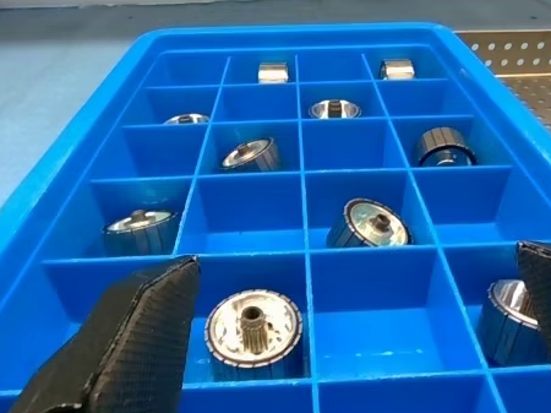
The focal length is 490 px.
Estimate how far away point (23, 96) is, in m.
0.420
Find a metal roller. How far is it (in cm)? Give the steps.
Position in the image: (254, 327)
Opposite edges: (205, 336), (301, 332)
Span in pixels = sqrt((301 - 205)**2 + (336 - 332)**2) = 96 px
Physical span ~ 3.5 cm
Distance from the camera = focal length * physical span / span in pixels = 490 * 3.5 / 96 = 17.9 cm
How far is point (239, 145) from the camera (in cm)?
28.0
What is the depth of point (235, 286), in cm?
19.8
